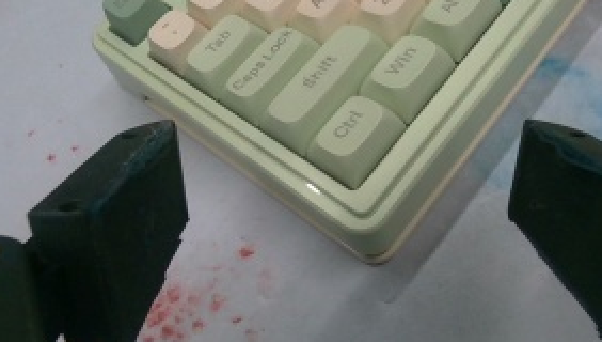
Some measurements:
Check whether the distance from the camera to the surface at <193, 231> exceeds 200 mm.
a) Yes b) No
b
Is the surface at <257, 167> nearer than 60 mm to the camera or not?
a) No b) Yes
a
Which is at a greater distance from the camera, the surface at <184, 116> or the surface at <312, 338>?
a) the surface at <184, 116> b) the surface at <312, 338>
a
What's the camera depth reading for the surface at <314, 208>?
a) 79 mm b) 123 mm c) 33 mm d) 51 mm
b
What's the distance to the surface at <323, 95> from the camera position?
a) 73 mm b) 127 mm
b
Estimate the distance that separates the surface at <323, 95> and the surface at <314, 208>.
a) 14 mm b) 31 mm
b
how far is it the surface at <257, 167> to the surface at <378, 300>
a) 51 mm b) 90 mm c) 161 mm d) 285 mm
a
